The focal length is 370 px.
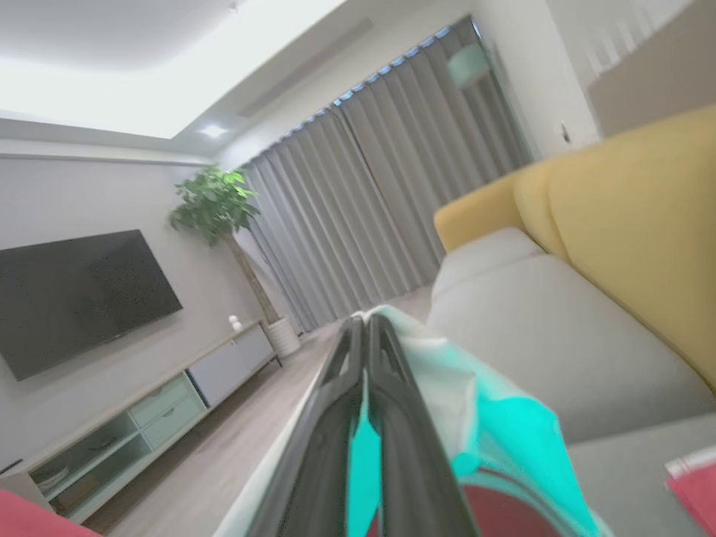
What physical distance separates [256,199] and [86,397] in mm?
2611

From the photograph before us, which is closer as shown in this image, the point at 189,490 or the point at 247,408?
the point at 189,490

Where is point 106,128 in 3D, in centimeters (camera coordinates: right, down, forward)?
(-195.5, -108.5, 291.3)

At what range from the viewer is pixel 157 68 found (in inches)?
114.86

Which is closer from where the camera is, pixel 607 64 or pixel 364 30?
pixel 607 64

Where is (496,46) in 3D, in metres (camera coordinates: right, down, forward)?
(1.049, -1.680, 2.873)

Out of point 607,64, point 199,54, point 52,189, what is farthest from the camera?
point 199,54

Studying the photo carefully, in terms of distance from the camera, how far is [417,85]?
352.6 centimetres

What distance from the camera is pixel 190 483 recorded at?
1.850m

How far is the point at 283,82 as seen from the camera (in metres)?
3.607

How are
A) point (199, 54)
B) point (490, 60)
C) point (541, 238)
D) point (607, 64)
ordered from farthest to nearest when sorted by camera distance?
1. point (490, 60)
2. point (199, 54)
3. point (541, 238)
4. point (607, 64)

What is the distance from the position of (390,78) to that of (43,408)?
3637mm

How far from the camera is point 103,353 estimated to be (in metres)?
2.314

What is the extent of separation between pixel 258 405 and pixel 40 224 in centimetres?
183.2

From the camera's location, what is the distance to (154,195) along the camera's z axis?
327.2cm

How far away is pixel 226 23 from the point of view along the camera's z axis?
2853 millimetres

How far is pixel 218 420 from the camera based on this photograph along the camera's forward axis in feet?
8.758

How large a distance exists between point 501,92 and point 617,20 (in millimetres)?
2011

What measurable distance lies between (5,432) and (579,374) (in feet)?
8.170

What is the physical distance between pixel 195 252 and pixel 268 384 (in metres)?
1.400

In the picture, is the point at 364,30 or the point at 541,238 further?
the point at 364,30

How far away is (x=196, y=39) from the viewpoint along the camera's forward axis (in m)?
2.839

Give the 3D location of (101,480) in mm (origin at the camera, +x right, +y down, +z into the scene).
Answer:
(-1376, 1132, 1848)
